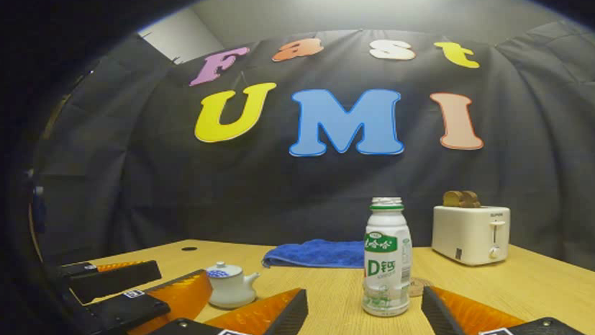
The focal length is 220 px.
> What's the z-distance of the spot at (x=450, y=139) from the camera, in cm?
Roughly 58.3cm
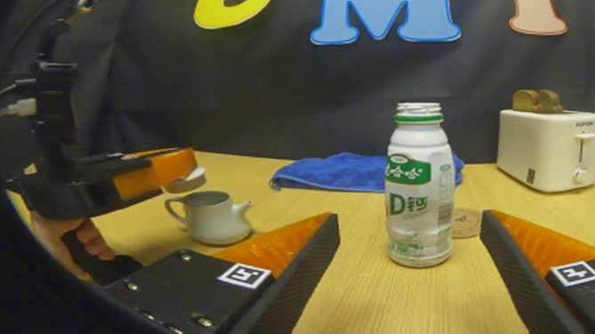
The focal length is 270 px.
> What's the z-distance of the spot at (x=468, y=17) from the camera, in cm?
Roughly 41.6cm
